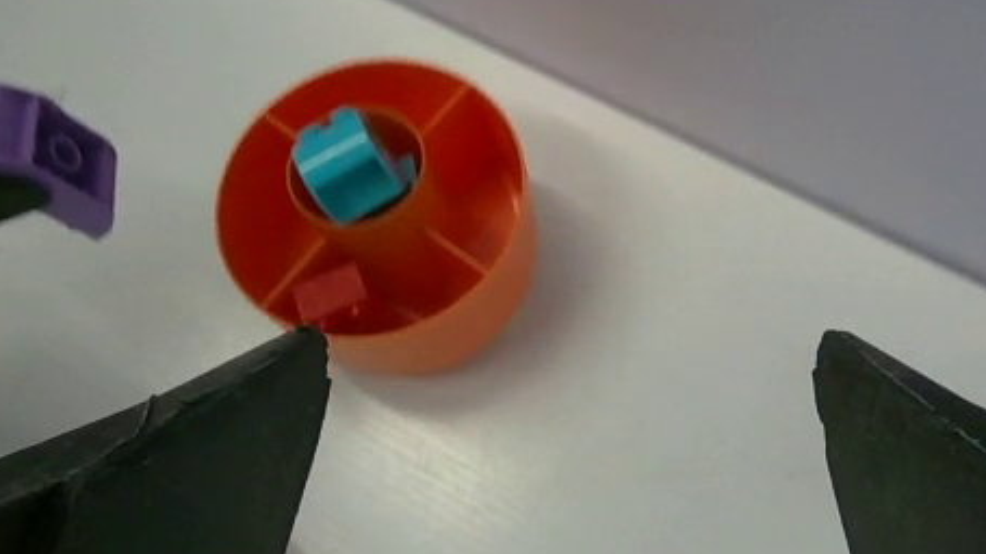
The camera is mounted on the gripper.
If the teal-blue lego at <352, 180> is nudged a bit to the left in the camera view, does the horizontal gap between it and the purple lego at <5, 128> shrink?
Yes.
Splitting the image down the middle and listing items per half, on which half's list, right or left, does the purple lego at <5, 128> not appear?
Right.
